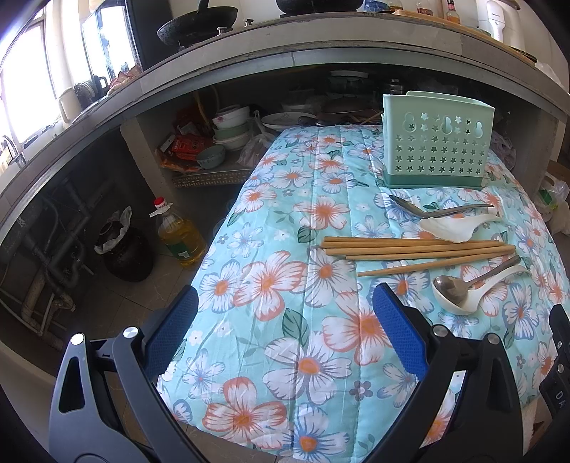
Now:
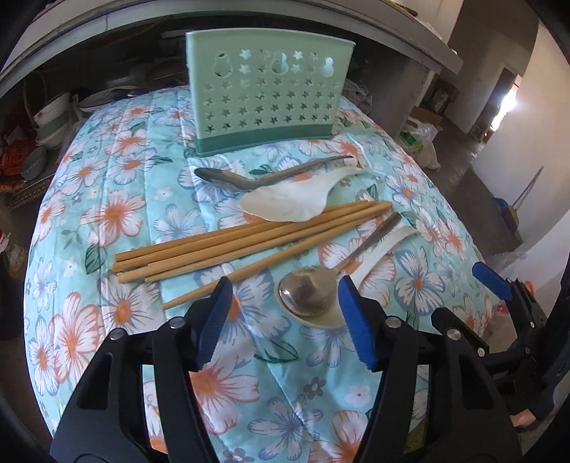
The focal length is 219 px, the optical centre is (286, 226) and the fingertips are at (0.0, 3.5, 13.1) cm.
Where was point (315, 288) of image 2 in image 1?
[455, 288]
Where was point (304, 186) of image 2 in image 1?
[458, 222]
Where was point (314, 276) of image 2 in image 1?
[455, 282]
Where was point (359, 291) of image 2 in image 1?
[480, 301]
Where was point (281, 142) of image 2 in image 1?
[446, 187]
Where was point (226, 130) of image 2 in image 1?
[409, 171]
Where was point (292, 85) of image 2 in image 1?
[455, 143]
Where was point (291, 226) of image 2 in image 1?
[447, 246]
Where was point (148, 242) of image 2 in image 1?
[349, 235]
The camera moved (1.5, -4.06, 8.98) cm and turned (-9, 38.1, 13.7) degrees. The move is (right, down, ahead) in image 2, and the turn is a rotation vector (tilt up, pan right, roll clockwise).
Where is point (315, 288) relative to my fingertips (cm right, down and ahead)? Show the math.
In image 1: (455, 288)
Lens distortion: significant, but it mostly cancels in the depth
With the camera's turn undone = (455, 288) rotated by (9, -38.1, -13.7) degrees = (287, 225)
Parallax in y = 225 − 288 = -63 px
Pixels from centre = 225 − 226 = -1 px
Depth = (focal length × move down − pixels from centre × move ahead) ÷ parallax = (219 × (-4.06) − (-1) × 8.98) ÷ (-63) = (-889.14 − (-8.98)) ÷ (-63) = -880.16 ÷ (-63) = 14.0 cm
Right of the camera = (x − centre x) × depth ÷ focal length = (315 − 286) × 14.0 ÷ 219 = 1.9 cm
Down from the camera = (y − centre y) × depth ÷ focal length = (288 − 226) × 14.0 ÷ 219 = 4.0 cm
From the fingertips = (right, down, depth) − fingertips = (1.9, 4.0, 14.0) − (0.0, 3.5, 13.1) = (1.9, 0.5, 0.9) cm
Would closing now pinch that exact spot? maybe
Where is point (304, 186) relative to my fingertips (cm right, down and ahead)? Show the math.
In image 1: (458, 222)
Lens distortion: too large to triangulate
Depth by eye ≈ 21.4 cm
Right of the camera = (x − centre x) × depth ÷ focal length = (304 − 286) × 21.4 ÷ 219 = 1.8 cm
Down from the camera = (y − centre y) × depth ÷ focal length = (186 − 226) × 21.4 ÷ 219 = -3.9 cm
From the fingertips = (right, down, depth) − fingertips = (1.8, -3.9, 21.4) − (0.0, 3.5, 13.1) = (1.8, -7.4, 8.3) cm
Would closing now pinch that exact spot? no
